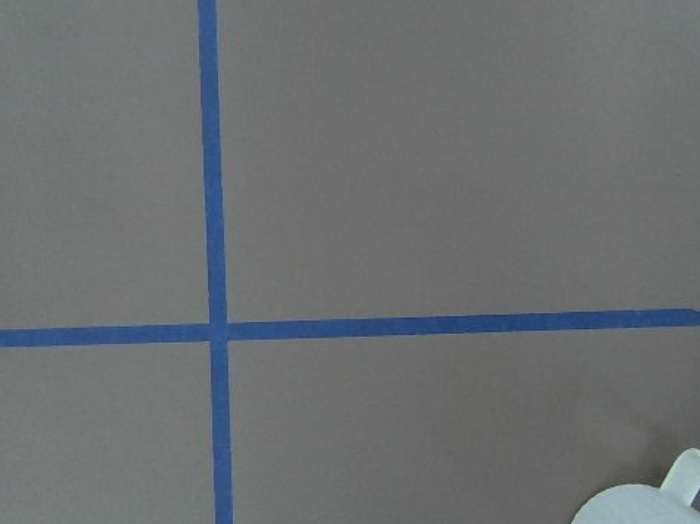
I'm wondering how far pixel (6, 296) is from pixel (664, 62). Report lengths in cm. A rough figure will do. 39 cm
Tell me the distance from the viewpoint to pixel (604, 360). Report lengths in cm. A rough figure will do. 37 cm
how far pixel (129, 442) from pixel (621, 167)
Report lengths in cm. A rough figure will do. 32 cm
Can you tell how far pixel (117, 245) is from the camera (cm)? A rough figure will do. 39 cm
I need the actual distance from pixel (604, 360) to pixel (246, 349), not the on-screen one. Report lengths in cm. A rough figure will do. 20 cm
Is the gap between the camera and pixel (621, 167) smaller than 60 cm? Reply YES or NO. YES
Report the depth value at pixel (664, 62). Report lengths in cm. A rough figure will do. 37 cm
